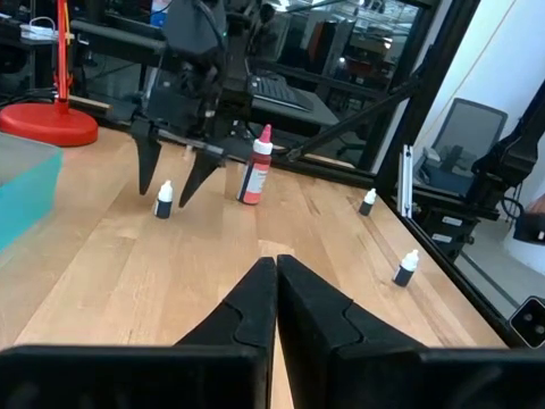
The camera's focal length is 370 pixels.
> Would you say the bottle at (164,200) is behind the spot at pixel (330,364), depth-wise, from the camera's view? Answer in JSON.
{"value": true}
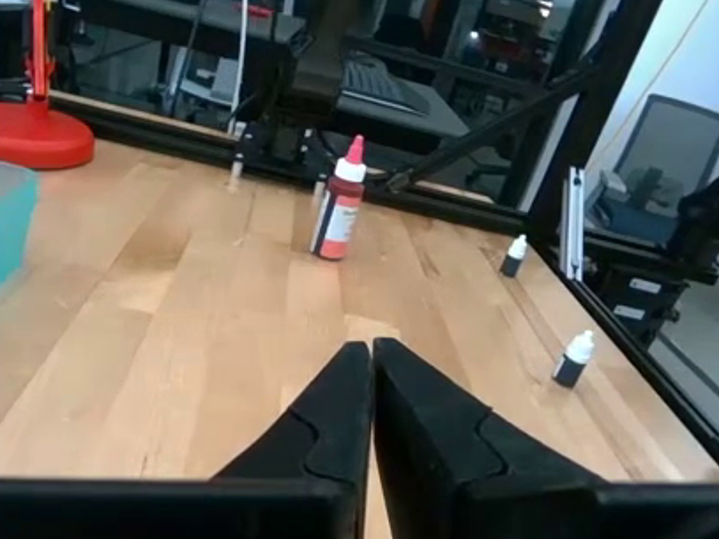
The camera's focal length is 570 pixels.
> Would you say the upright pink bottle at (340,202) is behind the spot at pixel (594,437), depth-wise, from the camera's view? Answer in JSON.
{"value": true}
